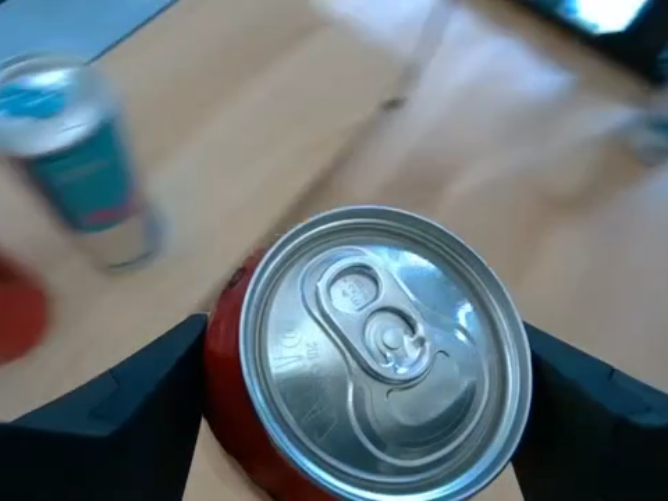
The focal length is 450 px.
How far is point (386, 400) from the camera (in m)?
0.075
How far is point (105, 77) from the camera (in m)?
0.351
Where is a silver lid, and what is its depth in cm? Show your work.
Position in the image: (387, 354)
Opposite edges: (241, 352), (529, 352)
Size in the image = 529 − 241 = 288 px
Physical size ≈ 5.0 cm
Distance from the camera = focal length × physical size / size in the image = 450 × 5.0 / 288 = 7.8 cm
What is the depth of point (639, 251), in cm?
38.9
